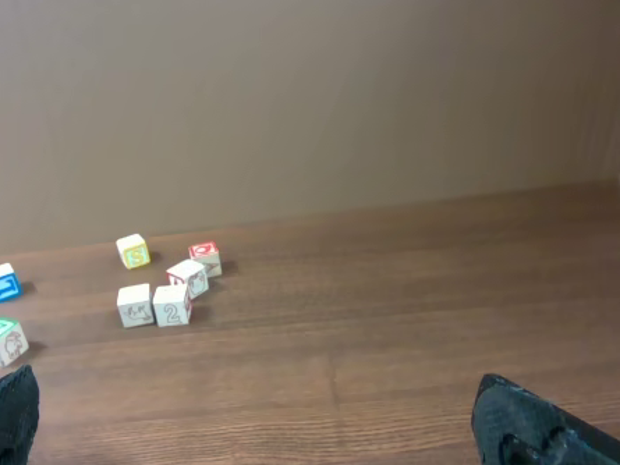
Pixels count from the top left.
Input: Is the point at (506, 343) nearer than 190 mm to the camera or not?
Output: No.
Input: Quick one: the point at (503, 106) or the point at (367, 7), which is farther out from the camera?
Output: point at (503, 106)
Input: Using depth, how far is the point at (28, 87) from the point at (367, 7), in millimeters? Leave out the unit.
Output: 425
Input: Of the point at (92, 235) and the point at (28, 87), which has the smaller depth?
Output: point at (28, 87)
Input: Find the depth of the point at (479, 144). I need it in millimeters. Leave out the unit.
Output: 656
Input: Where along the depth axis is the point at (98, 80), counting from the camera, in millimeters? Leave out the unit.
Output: 527
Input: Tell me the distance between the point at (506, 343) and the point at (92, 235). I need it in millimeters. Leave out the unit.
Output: 524
